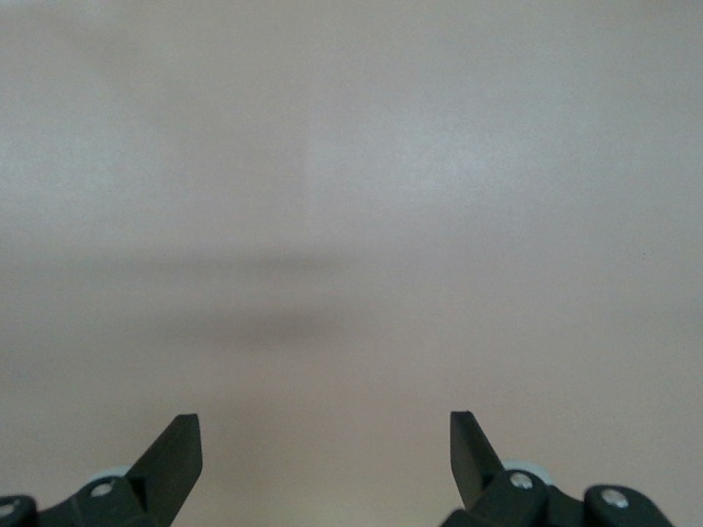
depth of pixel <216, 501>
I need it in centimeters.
approximately 67.7 centimeters
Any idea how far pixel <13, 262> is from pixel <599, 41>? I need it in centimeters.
approximately 87.5 centimeters
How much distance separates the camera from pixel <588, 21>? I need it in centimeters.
approximately 54.5 centimeters
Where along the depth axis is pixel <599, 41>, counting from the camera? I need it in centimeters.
approximately 54.9 centimeters
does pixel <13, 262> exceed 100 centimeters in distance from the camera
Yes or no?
no
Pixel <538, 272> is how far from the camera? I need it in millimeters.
approximately 601 millimeters
